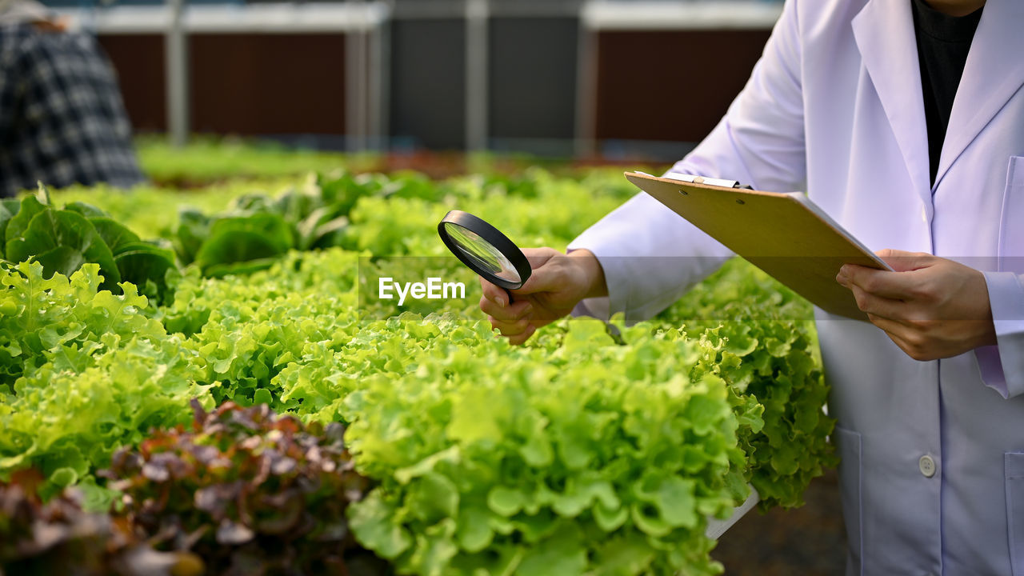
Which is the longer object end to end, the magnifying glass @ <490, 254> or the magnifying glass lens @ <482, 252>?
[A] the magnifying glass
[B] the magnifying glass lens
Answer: A
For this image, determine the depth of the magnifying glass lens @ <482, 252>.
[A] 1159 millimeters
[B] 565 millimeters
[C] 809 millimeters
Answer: A
